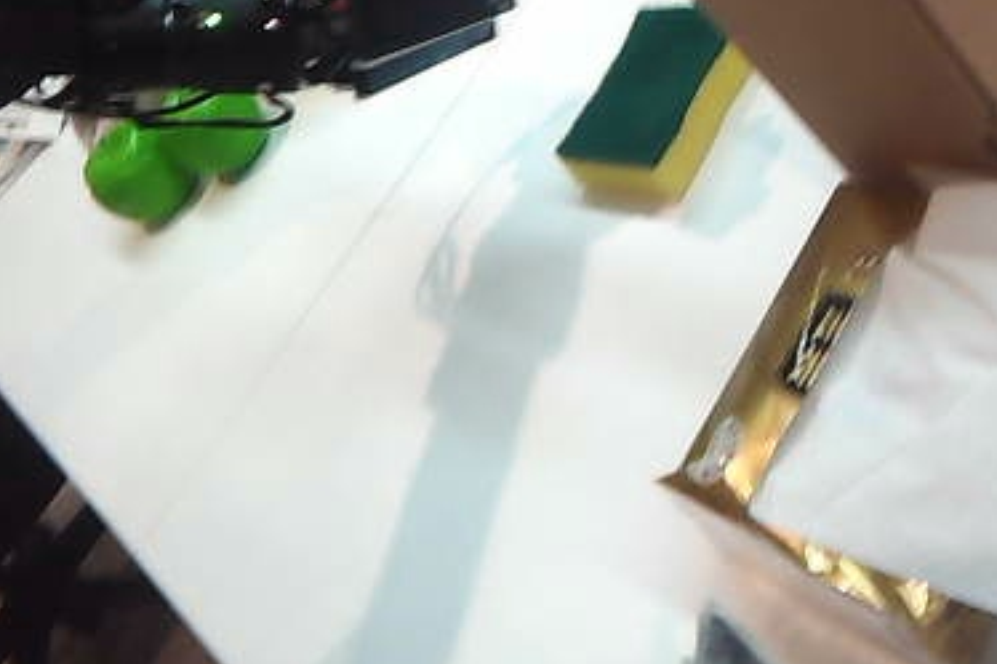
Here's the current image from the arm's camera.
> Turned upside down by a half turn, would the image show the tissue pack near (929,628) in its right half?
no
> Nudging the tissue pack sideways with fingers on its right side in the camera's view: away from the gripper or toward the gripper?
toward the gripper
